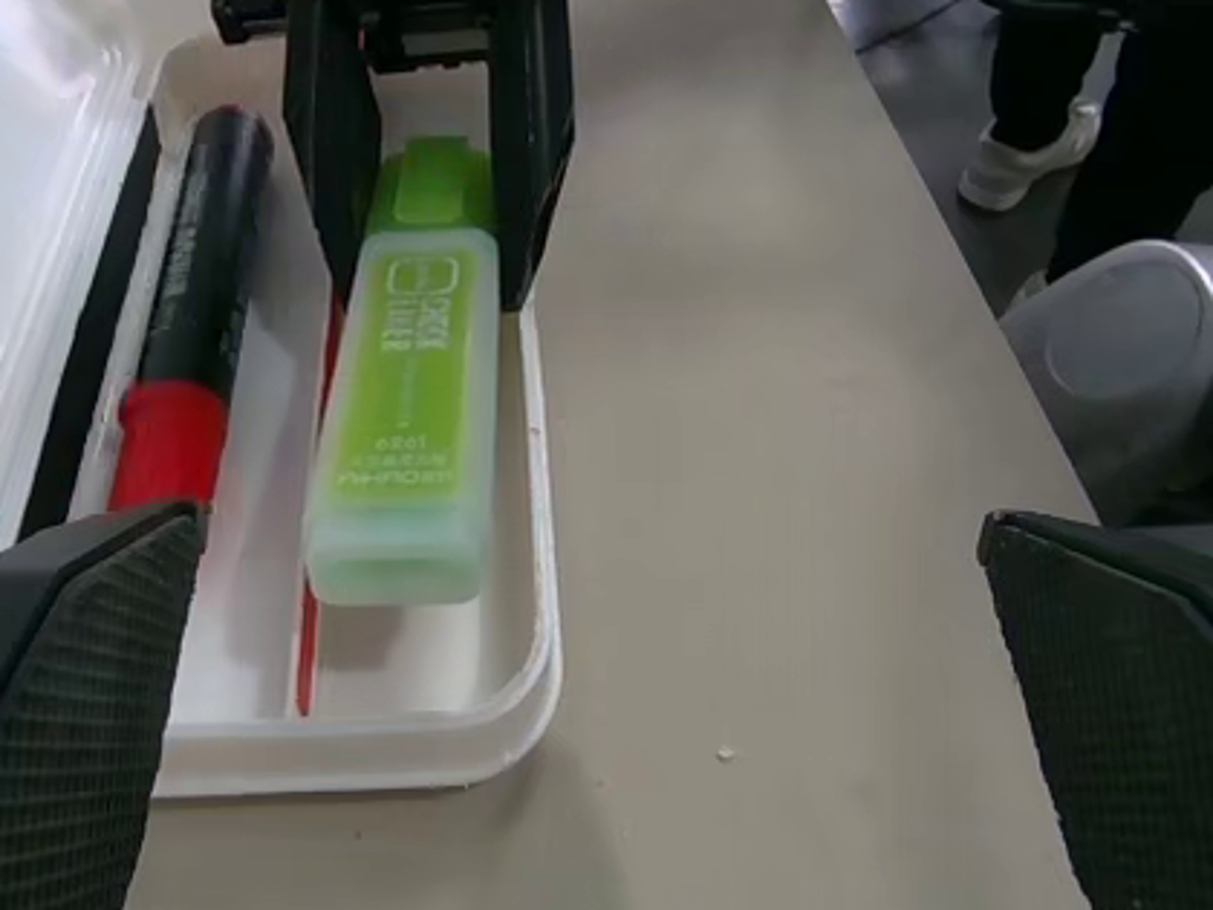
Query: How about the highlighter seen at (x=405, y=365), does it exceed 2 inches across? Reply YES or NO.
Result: NO.
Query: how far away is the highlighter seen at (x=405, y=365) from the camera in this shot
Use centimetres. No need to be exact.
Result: Roughly 18 centimetres from the viewpoint.
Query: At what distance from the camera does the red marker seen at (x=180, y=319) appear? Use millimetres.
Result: Close to 200 millimetres.
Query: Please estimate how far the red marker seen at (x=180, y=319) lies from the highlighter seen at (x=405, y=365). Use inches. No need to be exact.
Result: Estimated: 2 inches.
